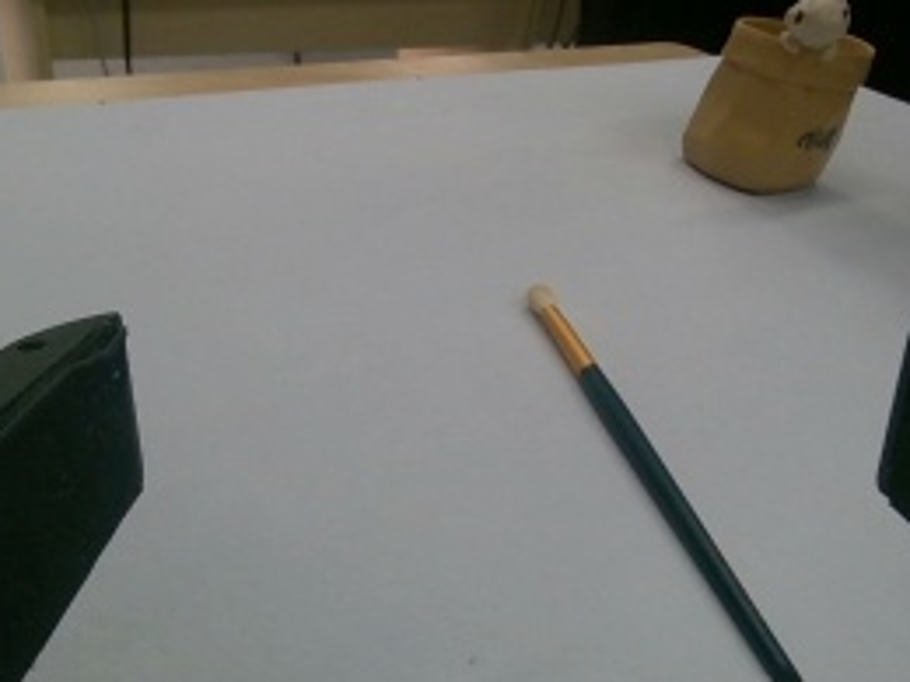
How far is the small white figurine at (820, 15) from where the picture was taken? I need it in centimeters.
35.3 centimeters

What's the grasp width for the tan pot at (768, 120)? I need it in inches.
2.8 inches

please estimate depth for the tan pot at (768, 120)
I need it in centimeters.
38.7 centimeters

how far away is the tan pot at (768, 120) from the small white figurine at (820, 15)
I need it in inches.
2.1 inches

